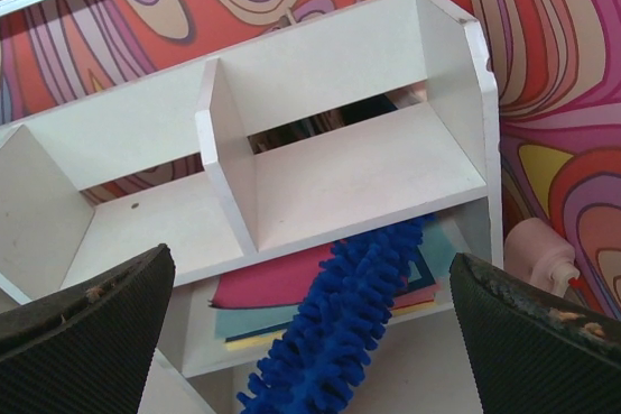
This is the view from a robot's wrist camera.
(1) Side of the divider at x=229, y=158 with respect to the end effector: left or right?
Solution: Left
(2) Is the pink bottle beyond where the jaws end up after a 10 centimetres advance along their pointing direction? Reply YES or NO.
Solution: YES
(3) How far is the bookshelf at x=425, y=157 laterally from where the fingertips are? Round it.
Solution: 9 centimetres to the right
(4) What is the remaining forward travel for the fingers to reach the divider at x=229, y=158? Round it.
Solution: 16 centimetres
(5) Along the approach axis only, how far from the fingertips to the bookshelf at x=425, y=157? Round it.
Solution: 19 centimetres
